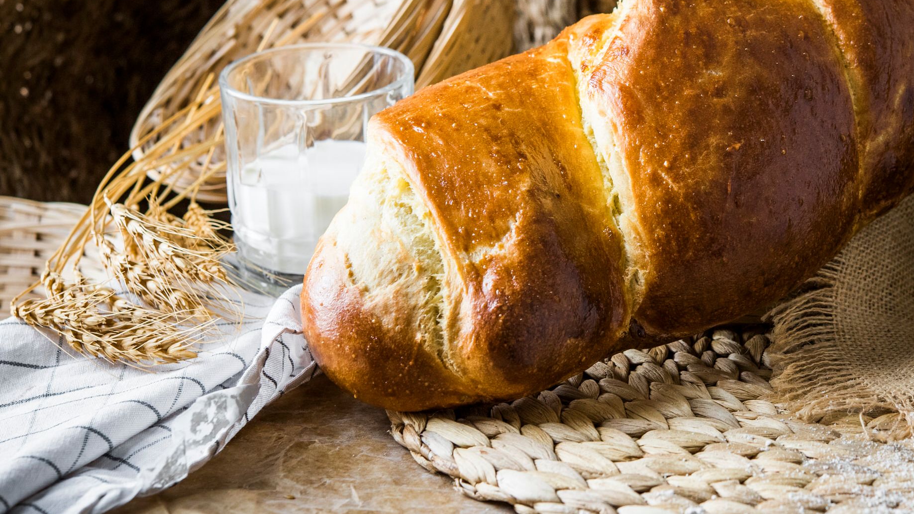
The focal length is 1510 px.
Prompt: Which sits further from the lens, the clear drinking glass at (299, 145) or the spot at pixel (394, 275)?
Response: The clear drinking glass at (299, 145)

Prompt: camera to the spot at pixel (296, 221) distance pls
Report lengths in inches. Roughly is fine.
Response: Around 23 in

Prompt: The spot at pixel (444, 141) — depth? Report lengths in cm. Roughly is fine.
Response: Around 50 cm

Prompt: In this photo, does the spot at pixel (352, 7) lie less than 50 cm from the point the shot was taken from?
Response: No

